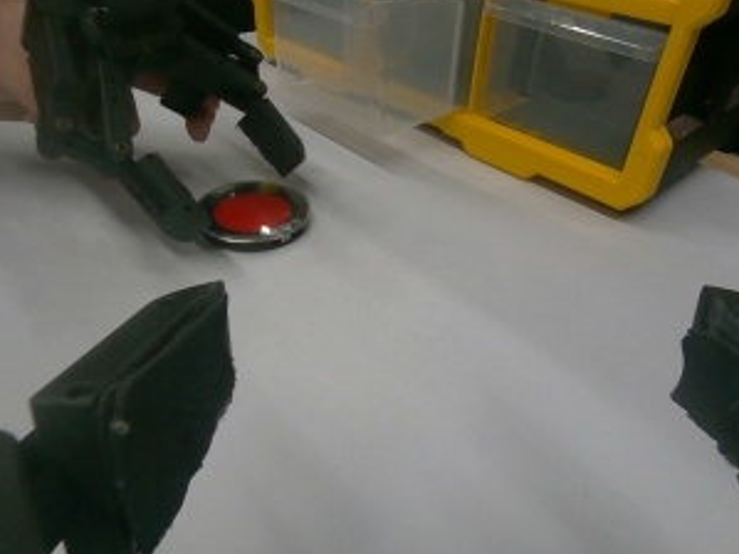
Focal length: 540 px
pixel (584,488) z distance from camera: 17.6 centimetres
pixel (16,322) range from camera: 23.3 centimetres
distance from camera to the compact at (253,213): 29.3 centimetres
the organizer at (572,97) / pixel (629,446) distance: 21.6 centimetres
